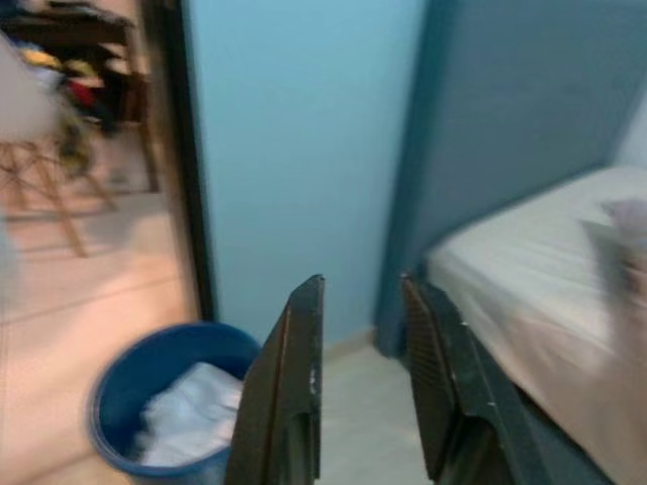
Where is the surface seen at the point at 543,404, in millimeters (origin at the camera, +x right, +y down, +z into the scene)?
(393, 299, 739)

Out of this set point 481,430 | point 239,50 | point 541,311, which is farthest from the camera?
point 541,311

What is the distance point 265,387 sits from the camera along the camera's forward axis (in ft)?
0.240

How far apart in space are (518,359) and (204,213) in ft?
2.088

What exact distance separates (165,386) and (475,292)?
67.6 centimetres

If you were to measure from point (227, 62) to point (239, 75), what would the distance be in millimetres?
26

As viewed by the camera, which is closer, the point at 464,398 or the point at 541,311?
the point at 464,398

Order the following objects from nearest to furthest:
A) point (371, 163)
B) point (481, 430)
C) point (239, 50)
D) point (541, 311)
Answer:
1. point (481, 430)
2. point (239, 50)
3. point (541, 311)
4. point (371, 163)

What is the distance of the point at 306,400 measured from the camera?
7.0 centimetres

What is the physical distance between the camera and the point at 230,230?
0.778m

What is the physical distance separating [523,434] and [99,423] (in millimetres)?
740

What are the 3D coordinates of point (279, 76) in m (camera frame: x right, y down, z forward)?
(-0.072, -0.258, 0.652)

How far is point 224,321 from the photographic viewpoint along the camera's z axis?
899mm

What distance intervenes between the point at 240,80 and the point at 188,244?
0.309 meters

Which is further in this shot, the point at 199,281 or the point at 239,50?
the point at 199,281

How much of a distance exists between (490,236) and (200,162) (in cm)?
63.3

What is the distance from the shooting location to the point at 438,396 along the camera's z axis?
0.076 meters

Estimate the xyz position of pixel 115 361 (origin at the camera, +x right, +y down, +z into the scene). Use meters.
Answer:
(-0.378, 0.222, 0.740)

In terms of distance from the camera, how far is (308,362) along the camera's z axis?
0.076 metres

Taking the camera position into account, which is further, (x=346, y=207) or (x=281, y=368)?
(x=346, y=207)

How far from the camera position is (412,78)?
0.797 metres

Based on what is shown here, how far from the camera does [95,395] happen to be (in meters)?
0.667

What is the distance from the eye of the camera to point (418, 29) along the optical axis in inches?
29.16
